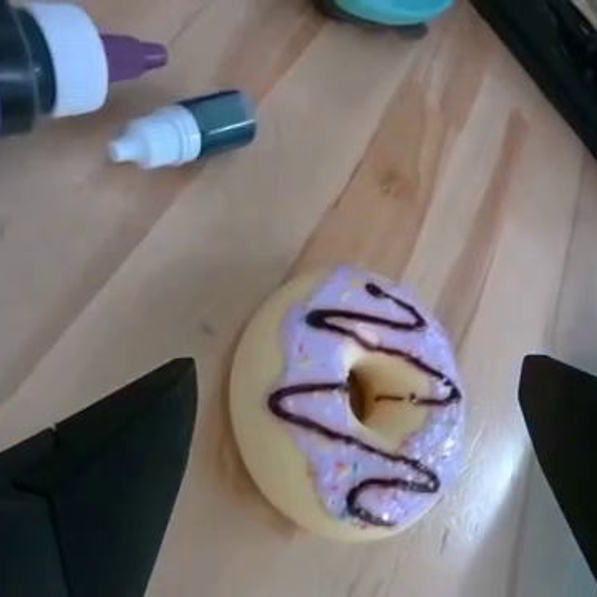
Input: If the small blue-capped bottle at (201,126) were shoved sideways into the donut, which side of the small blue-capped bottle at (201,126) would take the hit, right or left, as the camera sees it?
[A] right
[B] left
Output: [A]
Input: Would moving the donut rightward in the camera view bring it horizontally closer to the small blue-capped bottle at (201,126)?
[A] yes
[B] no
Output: [B]
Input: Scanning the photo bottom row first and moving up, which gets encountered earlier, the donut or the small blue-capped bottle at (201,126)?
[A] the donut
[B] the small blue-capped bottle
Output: [A]
